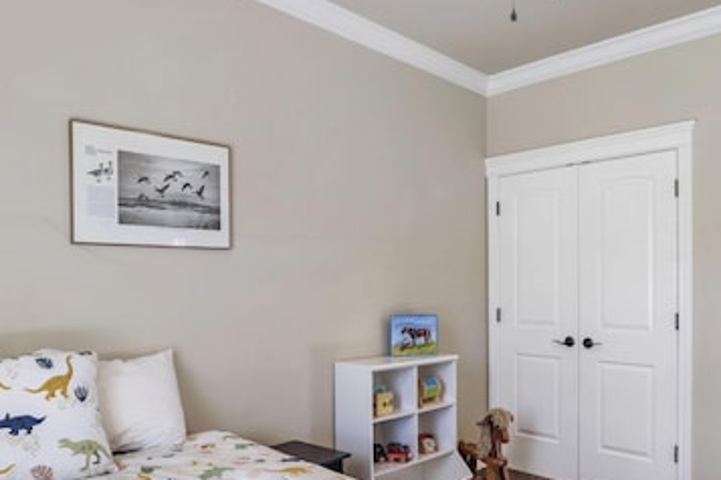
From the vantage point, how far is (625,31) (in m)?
3.22

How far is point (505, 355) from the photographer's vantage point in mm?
3781

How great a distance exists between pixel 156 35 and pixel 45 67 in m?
0.47

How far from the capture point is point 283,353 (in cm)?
286

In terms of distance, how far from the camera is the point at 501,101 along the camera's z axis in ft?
13.0

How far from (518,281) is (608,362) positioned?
0.81m

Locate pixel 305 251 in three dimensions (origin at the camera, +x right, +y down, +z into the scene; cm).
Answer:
(-26, 7, 300)

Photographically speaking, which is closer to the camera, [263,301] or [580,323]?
[263,301]

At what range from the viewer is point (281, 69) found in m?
3.01

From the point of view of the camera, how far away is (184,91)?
105 inches

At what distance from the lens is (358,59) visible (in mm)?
3332

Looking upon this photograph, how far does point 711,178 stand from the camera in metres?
2.91

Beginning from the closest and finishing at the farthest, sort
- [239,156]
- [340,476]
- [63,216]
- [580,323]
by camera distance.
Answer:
1. [340,476]
2. [63,216]
3. [239,156]
4. [580,323]

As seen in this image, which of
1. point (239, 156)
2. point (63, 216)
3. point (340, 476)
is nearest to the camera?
point (340, 476)

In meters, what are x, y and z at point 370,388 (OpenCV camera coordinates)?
(0.06, 0.74, 2.79)

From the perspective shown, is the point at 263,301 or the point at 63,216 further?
the point at 263,301

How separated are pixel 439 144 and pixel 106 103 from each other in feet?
6.39

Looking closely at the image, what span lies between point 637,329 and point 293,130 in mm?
2178

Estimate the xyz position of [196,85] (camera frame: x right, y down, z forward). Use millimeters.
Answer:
(-680, -646, 2710)

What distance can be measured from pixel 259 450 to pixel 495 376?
2165mm

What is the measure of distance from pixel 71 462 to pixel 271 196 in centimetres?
148

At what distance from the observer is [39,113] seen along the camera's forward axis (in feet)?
7.54

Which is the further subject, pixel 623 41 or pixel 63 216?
pixel 623 41
